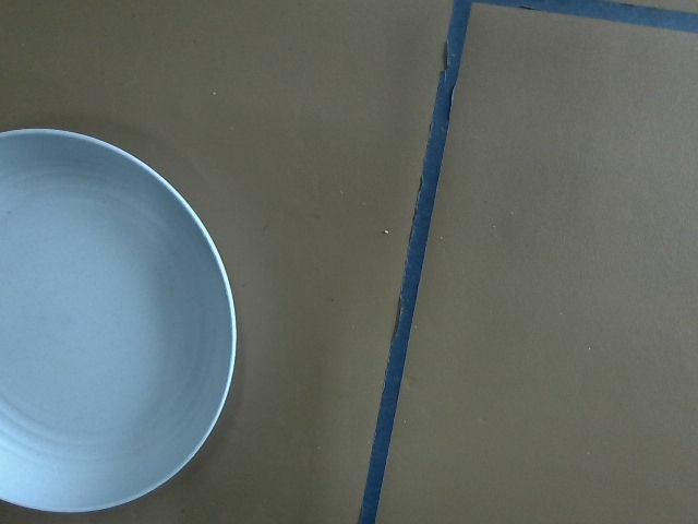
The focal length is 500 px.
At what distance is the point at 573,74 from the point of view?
10.96 inches

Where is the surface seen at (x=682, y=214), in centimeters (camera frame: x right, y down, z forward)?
(18.7, -2.6, 28.2)

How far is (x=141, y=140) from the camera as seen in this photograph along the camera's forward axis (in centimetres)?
30.3

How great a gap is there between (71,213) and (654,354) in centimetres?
35.4

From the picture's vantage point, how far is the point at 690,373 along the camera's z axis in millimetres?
290

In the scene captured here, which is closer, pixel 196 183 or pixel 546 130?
pixel 546 130

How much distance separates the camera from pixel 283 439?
315 mm

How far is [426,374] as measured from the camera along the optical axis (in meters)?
0.303

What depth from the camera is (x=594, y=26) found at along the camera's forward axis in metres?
0.275

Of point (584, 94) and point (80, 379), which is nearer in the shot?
point (584, 94)

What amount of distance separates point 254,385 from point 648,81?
0.942 ft

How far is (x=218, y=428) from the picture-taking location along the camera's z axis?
1.044 feet

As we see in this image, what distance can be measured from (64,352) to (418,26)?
0.941 feet

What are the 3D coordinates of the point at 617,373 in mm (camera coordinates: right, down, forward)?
(157, 66, 294)

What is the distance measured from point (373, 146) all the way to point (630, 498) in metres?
0.260

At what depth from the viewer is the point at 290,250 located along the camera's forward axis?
0.991ft

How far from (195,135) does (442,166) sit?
0.147 m

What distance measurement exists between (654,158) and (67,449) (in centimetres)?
38.9

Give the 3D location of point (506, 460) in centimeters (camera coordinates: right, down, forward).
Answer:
(9.5, 12.1, 30.4)

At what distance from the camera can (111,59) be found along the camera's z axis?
0.981 ft
